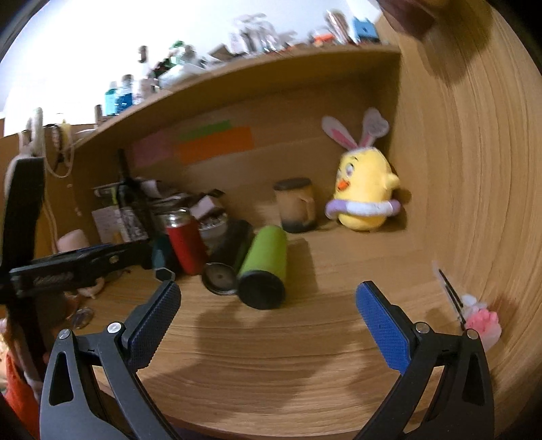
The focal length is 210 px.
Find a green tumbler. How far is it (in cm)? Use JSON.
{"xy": [262, 274], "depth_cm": 25.4}
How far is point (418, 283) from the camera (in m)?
0.234
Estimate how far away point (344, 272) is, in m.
0.316
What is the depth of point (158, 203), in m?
0.473
